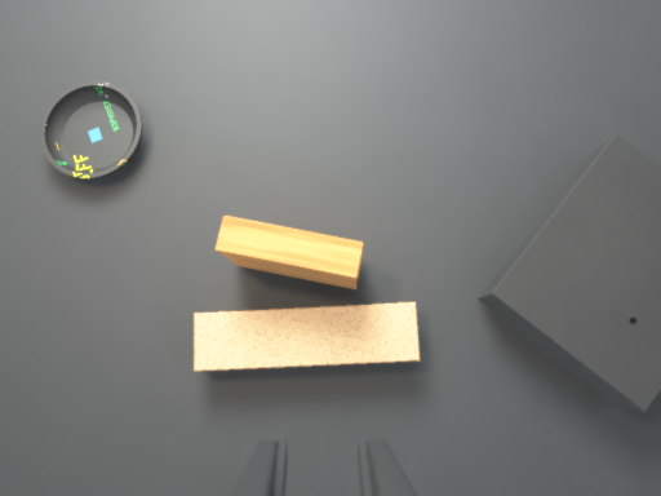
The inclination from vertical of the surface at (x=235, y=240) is 90°.
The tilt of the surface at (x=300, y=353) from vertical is 90°.
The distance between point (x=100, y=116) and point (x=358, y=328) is 0.25 m.
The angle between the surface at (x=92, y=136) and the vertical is 90°.
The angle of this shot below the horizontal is 79°.
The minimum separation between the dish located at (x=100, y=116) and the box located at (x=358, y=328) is 0.12 m.
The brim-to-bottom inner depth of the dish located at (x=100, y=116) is 0.01 m.
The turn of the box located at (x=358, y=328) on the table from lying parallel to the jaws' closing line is 2°.
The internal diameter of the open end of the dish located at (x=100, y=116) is 0.07 m.
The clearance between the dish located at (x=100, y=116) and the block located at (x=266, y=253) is 0.10 m.
